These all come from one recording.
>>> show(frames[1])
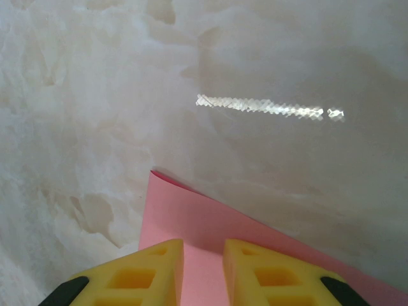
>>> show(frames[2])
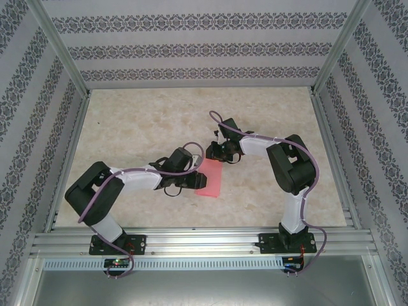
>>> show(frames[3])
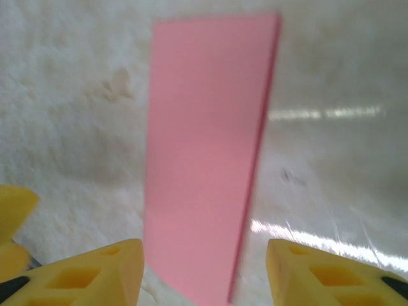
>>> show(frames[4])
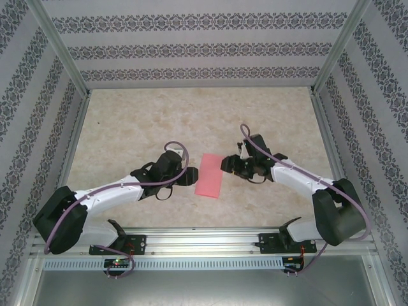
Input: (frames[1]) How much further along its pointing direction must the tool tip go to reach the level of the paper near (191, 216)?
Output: Around 9 mm forward.
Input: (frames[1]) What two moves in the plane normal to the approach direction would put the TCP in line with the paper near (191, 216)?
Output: Roughly 6 mm to the left and 8 mm up.
